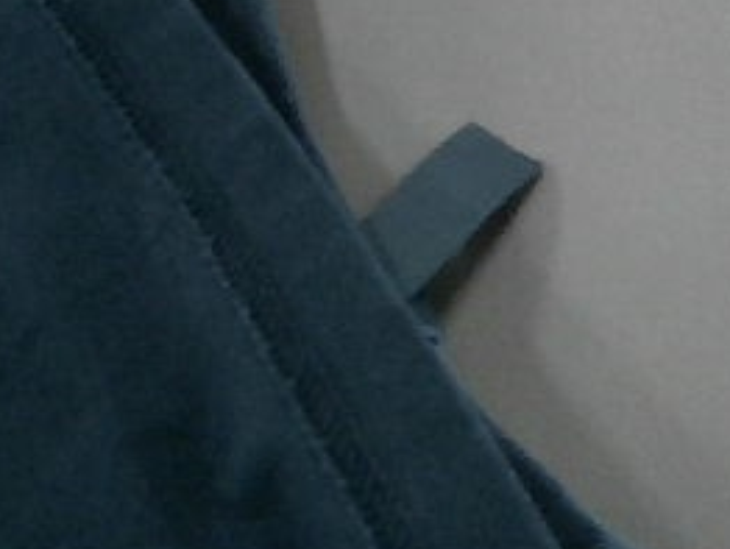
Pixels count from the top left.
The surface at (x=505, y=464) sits 190 mm from the camera.
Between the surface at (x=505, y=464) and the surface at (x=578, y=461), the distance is 12 mm.
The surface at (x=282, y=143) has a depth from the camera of 214 mm.
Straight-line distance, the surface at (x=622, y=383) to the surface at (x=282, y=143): 68 mm.
